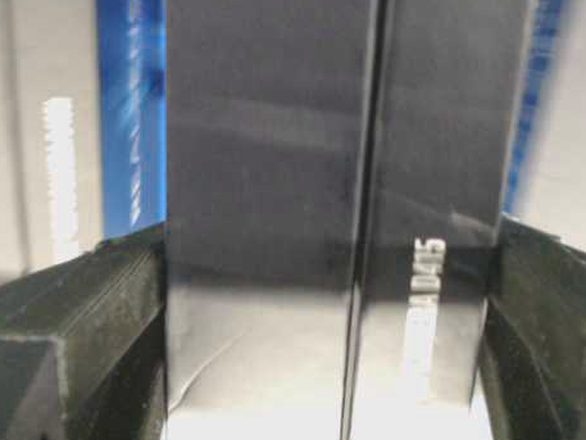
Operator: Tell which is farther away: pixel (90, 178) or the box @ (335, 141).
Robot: Pixel (90, 178)
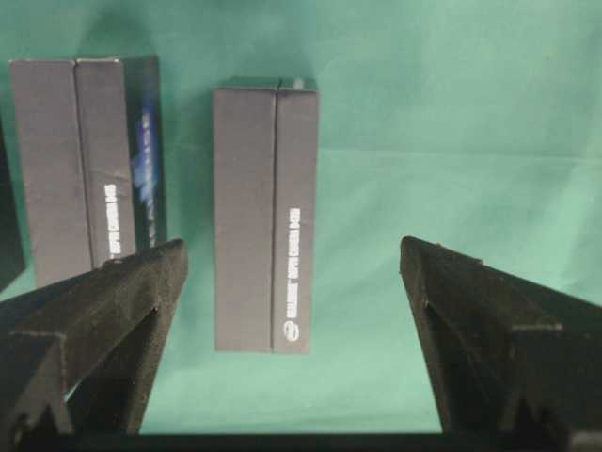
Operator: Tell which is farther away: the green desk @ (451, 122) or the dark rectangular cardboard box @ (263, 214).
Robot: The green desk
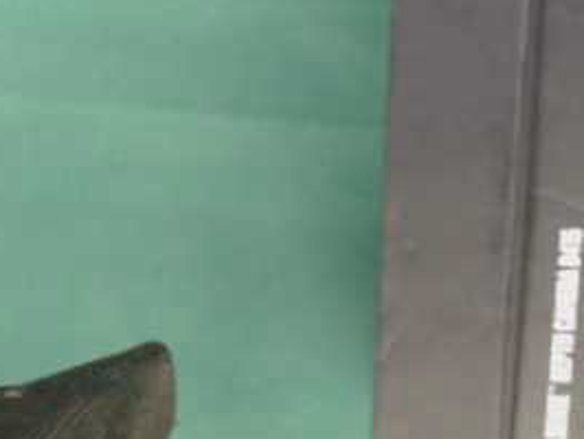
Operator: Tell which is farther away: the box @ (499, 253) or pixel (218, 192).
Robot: Pixel (218, 192)
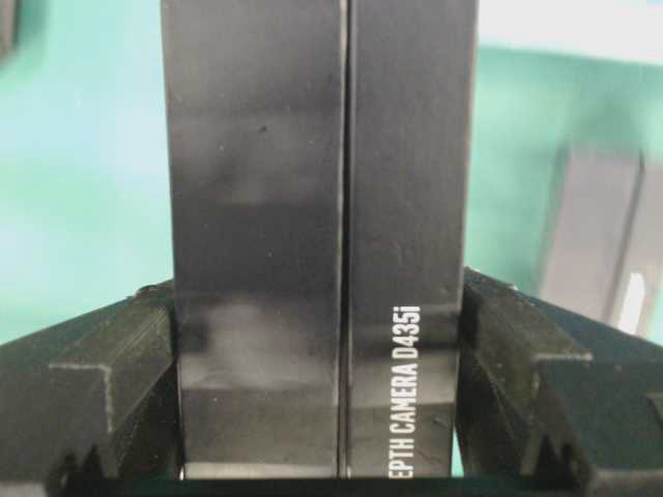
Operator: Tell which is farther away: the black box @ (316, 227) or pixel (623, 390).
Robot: The black box @ (316, 227)
